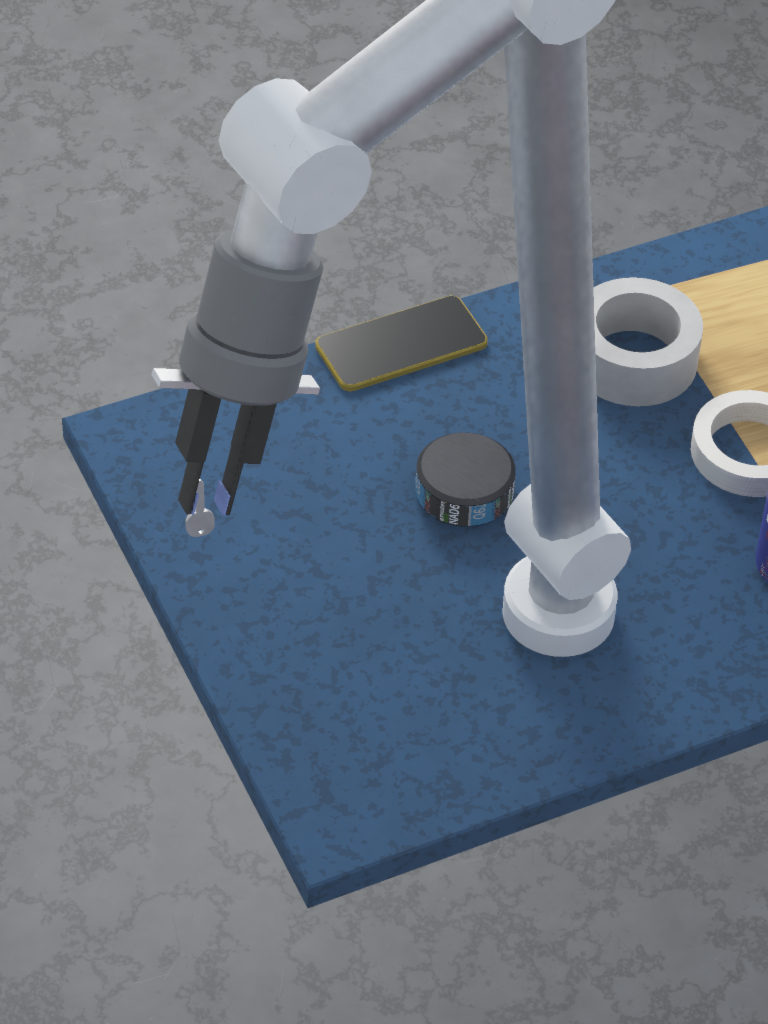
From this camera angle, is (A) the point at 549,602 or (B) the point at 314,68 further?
(B) the point at 314,68

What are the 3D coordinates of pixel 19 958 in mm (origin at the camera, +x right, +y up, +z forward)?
(-389, -477, 3011)

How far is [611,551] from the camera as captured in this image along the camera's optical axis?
7.368 feet

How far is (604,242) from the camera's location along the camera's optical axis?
3787 millimetres

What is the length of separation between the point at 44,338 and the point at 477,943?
105.9 cm

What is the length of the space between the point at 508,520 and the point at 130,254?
1577 mm

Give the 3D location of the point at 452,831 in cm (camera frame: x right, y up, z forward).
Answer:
(5.3, -24.9, 219.6)

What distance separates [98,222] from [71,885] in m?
1.068

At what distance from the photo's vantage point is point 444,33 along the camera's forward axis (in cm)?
178.9

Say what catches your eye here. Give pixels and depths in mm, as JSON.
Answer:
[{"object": "key", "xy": [200, 516], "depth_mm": 1980}]

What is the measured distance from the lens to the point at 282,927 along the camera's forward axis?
9.995ft

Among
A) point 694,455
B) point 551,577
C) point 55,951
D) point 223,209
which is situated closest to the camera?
point 551,577

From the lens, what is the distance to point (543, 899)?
308.0 centimetres

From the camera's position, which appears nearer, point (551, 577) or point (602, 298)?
point (551, 577)

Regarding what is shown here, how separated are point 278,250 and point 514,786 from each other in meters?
0.565

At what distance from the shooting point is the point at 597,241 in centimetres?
378.8

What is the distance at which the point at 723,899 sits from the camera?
308.7 cm

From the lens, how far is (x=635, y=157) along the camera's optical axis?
3.904m
